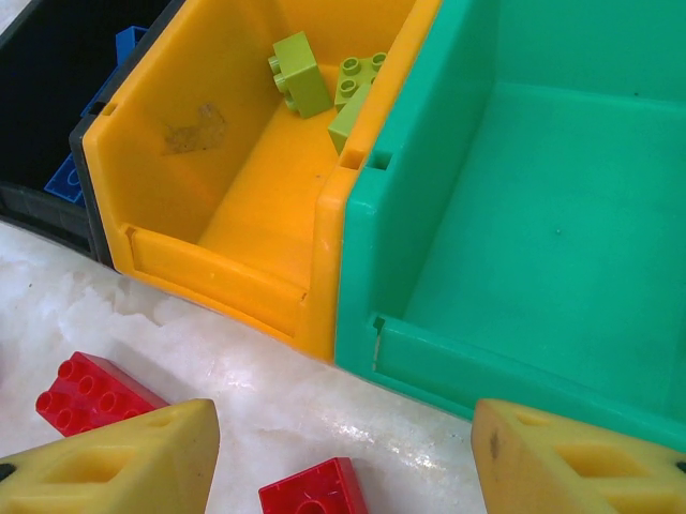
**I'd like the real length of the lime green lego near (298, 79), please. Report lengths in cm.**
about 4.3 cm

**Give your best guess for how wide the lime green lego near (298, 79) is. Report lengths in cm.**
about 2.5 cm

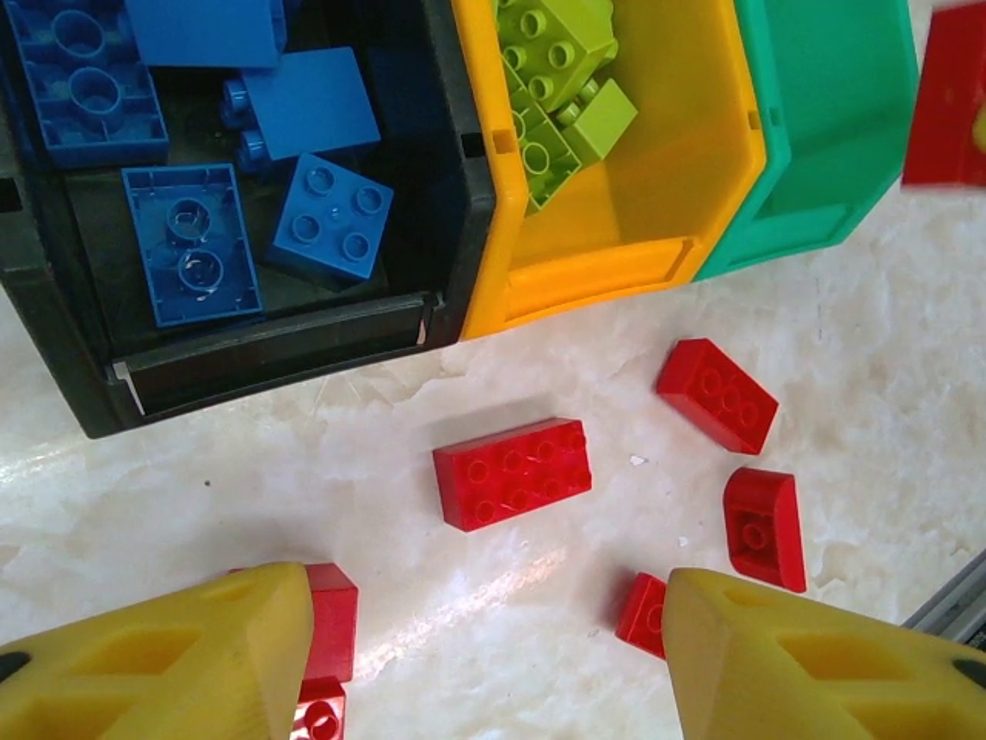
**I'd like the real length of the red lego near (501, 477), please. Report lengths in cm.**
about 6.5 cm

